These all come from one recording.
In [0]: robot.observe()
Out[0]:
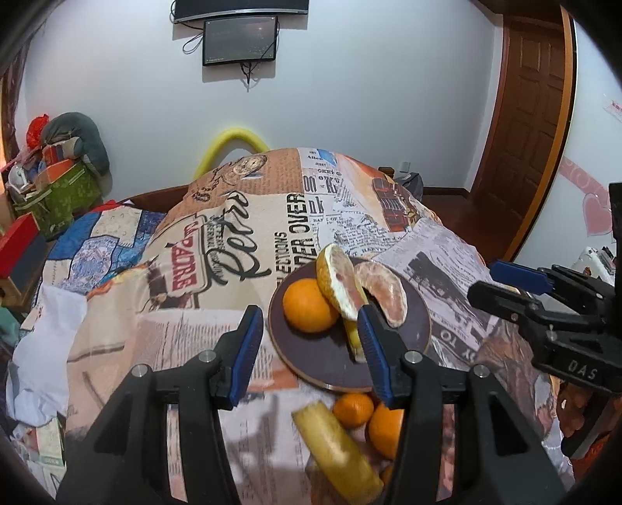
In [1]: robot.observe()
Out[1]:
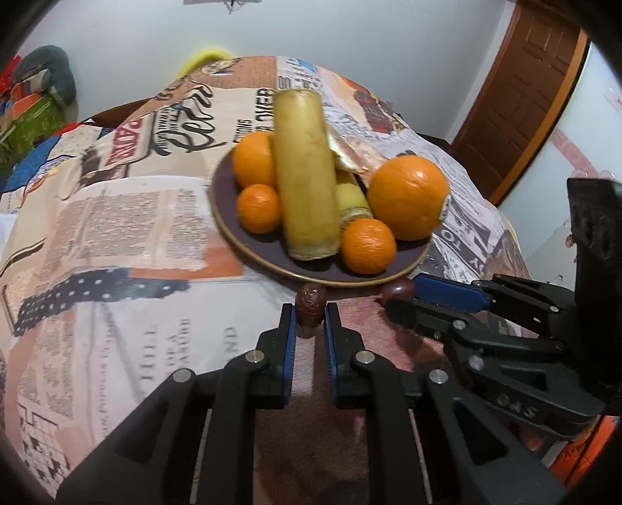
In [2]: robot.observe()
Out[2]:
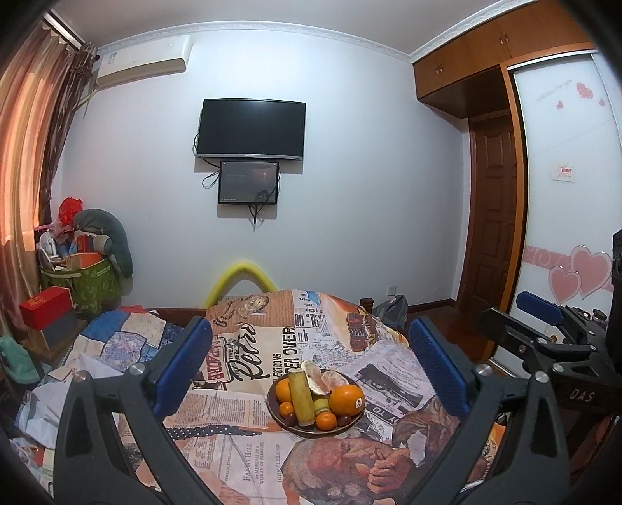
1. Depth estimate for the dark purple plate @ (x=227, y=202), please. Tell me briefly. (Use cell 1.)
Its depth is about 16.7 centimeters.
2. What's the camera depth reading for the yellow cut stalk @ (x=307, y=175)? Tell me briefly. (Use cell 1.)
Its depth is about 12.7 centimeters.
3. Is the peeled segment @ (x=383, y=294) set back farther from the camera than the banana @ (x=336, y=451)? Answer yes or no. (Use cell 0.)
yes
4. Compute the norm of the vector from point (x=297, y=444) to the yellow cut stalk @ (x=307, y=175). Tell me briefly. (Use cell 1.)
I'd say 14.2 centimeters.
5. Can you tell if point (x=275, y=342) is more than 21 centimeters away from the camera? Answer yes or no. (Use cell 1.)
no
